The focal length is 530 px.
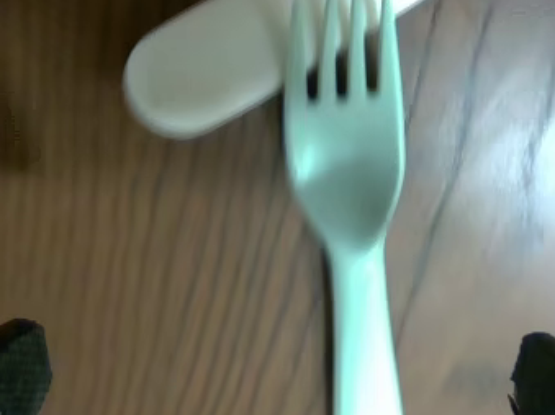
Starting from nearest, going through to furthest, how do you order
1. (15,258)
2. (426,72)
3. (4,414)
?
(4,414), (426,72), (15,258)

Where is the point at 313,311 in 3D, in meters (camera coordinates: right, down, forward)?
(0.009, 0.027, 0.142)

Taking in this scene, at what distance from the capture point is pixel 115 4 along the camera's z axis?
102mm

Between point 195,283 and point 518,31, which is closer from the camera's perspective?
point 518,31

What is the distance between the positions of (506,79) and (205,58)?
0.063 m

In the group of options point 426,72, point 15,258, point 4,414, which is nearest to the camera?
point 4,414

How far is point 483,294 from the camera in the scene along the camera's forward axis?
139mm

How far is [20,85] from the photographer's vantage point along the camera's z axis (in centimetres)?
11.0

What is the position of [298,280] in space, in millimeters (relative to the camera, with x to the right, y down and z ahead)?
(5, 18, 137)

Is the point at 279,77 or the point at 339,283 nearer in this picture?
the point at 279,77

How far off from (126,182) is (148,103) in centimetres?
2.3

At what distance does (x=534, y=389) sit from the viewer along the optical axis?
91mm

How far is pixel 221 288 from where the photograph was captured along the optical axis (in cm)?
13.8

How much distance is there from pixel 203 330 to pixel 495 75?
96mm

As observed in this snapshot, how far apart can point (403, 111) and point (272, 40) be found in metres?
0.033

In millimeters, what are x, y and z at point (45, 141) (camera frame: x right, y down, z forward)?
(-52, -15, 117)

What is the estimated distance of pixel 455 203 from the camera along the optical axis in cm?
12.5

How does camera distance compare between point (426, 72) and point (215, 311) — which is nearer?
point (426, 72)

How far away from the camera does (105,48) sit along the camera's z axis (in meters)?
0.107

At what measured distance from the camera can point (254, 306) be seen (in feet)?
0.462

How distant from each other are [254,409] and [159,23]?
11.3 centimetres

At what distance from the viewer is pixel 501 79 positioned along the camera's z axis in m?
0.110

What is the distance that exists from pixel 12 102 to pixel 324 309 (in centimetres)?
9.0
